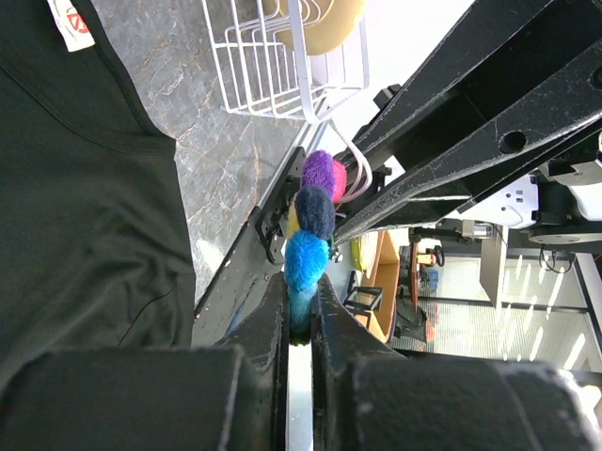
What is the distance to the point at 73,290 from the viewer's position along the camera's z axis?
9.12 inches

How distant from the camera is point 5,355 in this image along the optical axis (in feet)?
0.636

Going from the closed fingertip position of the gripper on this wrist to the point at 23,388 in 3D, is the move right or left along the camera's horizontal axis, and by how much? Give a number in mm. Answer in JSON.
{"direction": "left", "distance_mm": 23}

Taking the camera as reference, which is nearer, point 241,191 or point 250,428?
point 250,428

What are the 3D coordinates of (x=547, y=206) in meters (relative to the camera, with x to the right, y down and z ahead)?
(0.309, -0.026, 0.465)

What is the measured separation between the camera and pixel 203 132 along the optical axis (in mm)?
366

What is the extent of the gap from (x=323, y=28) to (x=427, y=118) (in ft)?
1.006

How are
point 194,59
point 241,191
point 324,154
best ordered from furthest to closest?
point 241,191
point 194,59
point 324,154

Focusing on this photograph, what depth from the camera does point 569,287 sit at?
387.1 centimetres

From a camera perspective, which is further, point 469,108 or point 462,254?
point 462,254

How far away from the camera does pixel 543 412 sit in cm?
3.0

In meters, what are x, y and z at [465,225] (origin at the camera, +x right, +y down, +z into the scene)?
(0.448, -0.001, 1.032)

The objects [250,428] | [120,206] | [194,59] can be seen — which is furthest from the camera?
[194,59]

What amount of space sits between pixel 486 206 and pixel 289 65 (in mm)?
334

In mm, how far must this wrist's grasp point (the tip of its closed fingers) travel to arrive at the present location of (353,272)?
816

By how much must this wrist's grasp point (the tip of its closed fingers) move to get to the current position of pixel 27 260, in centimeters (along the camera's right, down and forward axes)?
(-15.7, 0.1, 5.7)

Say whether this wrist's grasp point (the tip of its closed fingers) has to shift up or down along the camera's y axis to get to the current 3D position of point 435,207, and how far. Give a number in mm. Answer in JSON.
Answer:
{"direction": "up", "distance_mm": 28}

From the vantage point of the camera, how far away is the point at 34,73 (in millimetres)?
209

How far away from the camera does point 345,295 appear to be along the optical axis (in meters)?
0.892

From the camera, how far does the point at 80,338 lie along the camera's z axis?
23.4 cm

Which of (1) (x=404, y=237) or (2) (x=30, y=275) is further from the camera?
(1) (x=404, y=237)

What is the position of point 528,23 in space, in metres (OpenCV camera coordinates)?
(0.081, -0.074, 0.133)

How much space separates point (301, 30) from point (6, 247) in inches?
9.98

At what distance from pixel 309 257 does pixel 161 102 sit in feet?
0.872

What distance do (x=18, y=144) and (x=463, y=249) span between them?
13.502 feet

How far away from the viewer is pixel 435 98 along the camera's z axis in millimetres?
144

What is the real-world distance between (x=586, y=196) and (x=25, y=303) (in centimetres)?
48.5
